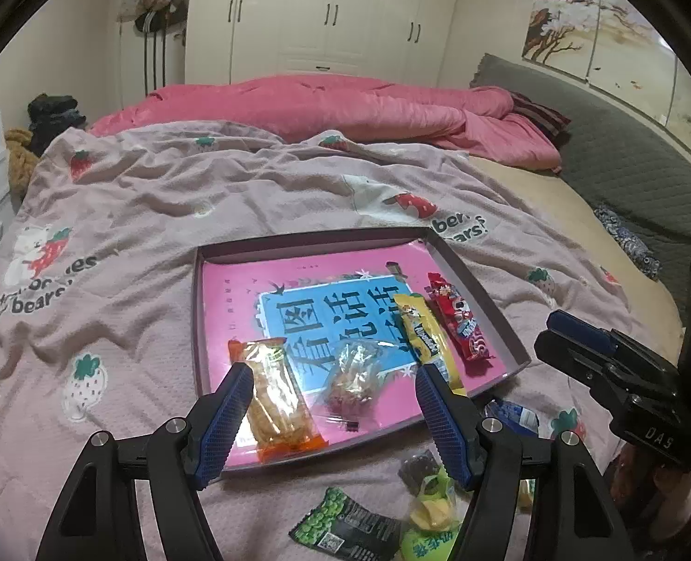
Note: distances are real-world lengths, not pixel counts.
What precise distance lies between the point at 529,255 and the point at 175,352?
1.627 ft

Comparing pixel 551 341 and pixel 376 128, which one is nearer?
pixel 551 341

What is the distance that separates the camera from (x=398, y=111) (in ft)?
2.391

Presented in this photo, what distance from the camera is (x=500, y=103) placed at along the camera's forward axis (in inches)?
46.18

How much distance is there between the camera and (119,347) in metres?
0.206

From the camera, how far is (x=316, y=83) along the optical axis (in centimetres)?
105.4

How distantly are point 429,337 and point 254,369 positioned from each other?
15.4 cm

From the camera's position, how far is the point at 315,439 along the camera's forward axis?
6.93 inches

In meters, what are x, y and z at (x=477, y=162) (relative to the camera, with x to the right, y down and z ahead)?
(0.431, -0.387, 0.810)

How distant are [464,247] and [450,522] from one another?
34.3 centimetres

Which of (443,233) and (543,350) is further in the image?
(443,233)

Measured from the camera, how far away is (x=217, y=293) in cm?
26.8

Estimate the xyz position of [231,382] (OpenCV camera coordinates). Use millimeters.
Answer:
(-42, 37, 95)

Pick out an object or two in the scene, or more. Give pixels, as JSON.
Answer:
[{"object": "tray", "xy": [470, 298]}]

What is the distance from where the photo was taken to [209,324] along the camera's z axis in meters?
0.241

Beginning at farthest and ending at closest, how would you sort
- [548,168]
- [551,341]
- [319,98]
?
[548,168]
[319,98]
[551,341]

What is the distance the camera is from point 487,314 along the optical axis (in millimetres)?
302

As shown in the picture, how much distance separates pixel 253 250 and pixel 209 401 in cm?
24.2
